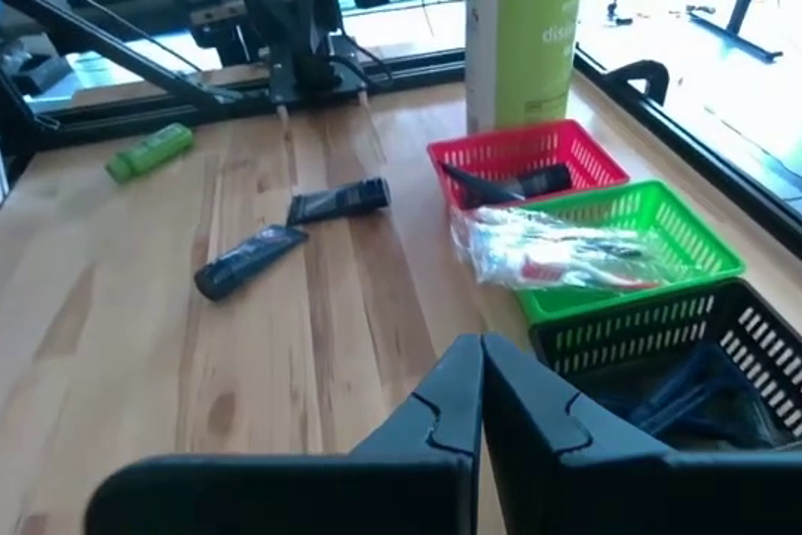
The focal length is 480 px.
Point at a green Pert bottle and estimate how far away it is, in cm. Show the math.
Pixel: (165, 143)
Endpoints: (110, 174), (190, 131)
Size in the image = sqrt((190 - 110)^2 + (174 - 131)^2) = 91 px
True size ≈ 10.0 cm
Depth = focal length * true size / size in the image = 480 * 10.0 / 91 = 52.7 cm
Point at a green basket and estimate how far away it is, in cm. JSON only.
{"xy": [640, 207], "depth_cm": 40.1}
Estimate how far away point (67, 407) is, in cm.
33.2
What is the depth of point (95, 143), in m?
0.596
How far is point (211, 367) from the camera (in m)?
0.351
